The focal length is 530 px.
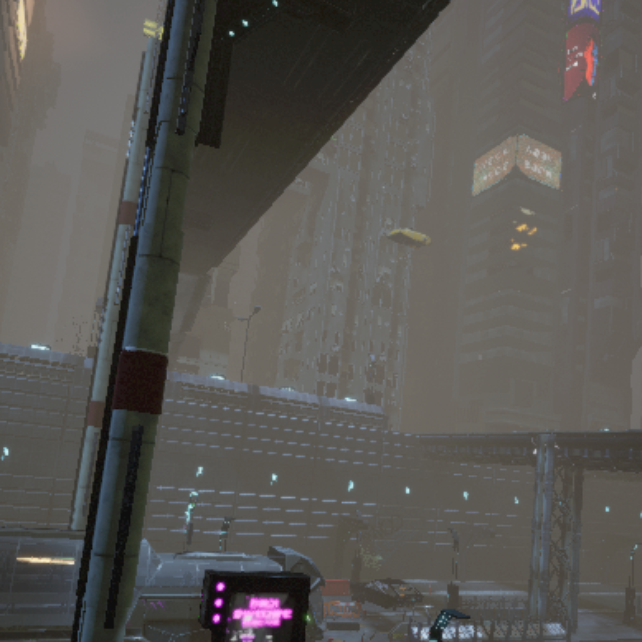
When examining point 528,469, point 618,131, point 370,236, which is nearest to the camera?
point 528,469

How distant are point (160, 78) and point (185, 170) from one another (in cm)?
251

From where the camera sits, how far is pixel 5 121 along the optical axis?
6871 centimetres

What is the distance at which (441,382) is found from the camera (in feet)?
252

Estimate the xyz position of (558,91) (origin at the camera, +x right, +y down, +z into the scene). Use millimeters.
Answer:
(34523, -32468, 84801)

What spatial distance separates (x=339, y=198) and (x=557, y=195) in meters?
36.7

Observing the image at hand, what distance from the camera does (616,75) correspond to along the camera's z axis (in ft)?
269

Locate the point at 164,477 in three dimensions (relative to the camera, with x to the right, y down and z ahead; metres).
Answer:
(-10.86, 10.96, 34.82)

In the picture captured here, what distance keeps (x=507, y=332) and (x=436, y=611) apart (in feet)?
159

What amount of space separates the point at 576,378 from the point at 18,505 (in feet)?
219

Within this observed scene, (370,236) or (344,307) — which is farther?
(370,236)

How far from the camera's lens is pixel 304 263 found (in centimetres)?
7082

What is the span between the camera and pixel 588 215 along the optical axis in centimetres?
7872

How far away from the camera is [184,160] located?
34.9ft

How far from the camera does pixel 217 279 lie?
199 ft

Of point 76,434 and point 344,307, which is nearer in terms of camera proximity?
point 76,434

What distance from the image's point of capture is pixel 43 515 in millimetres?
30955

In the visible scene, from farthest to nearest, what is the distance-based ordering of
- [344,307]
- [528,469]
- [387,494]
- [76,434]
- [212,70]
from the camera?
[344,307] > [528,469] > [387,494] > [76,434] > [212,70]

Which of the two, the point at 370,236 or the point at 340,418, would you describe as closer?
the point at 340,418

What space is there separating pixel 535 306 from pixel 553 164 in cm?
2159

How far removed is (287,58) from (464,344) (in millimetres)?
66518

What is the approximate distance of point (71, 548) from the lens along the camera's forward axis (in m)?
18.6

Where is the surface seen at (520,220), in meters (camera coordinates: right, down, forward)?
(27.22, -13.00, 76.58)
